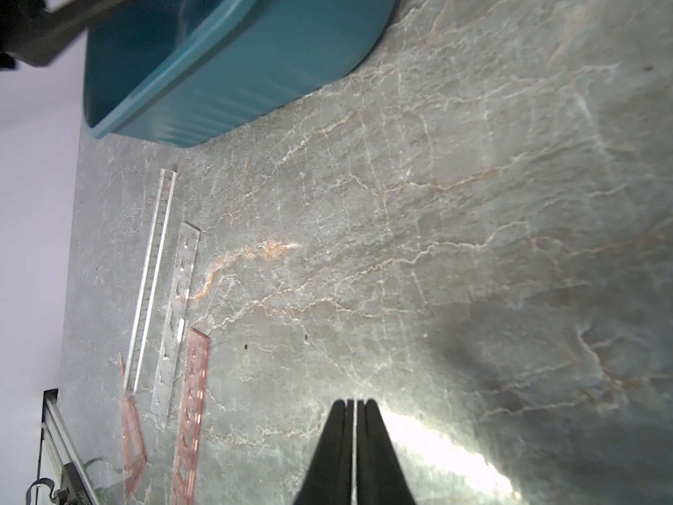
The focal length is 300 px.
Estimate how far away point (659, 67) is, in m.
0.083
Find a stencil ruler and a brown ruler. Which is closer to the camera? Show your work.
Stencil ruler: pixel (167, 175), depth ≈ 28.2 cm
Brown ruler: pixel (197, 340), depth ≈ 22.9 cm
Compare the depths: 22.9 < 28.2
Closer: brown ruler
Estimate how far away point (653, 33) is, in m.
0.085
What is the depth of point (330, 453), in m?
0.073
